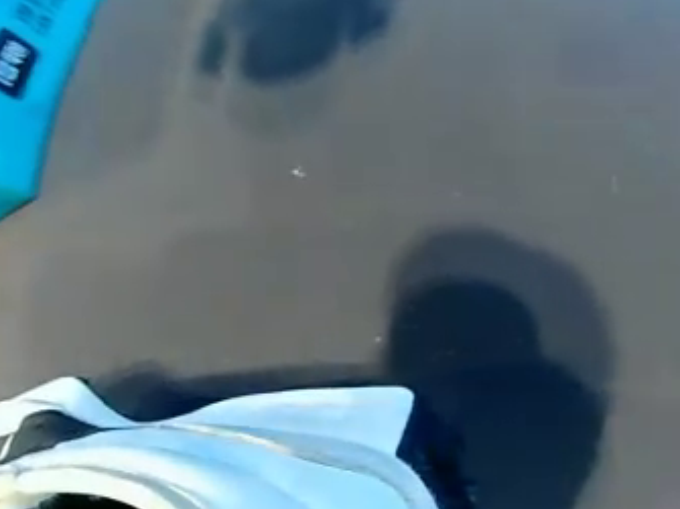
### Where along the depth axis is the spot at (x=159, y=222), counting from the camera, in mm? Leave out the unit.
246

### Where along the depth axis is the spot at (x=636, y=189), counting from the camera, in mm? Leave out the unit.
181

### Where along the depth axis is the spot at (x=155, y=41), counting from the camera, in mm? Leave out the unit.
295

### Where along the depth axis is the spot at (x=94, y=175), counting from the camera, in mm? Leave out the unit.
275

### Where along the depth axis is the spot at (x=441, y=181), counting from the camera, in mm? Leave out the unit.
206

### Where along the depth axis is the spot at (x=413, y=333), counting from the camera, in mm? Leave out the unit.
193

